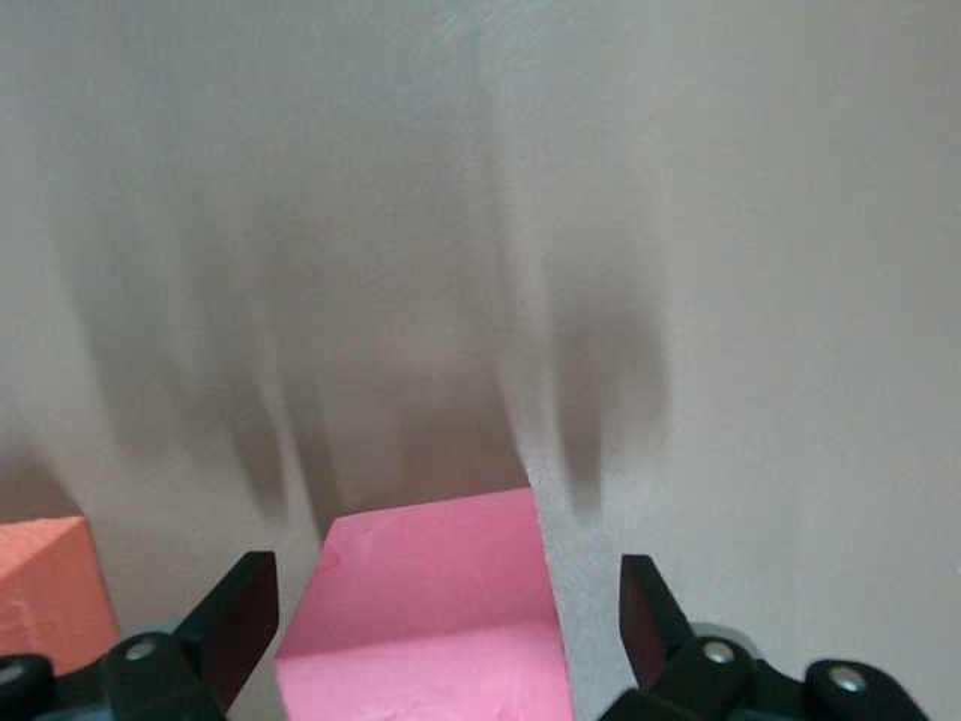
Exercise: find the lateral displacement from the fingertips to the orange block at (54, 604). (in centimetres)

For the orange block at (54, 604): 11 cm to the left.

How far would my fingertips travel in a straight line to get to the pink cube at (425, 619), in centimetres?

Estimated at 5 cm.

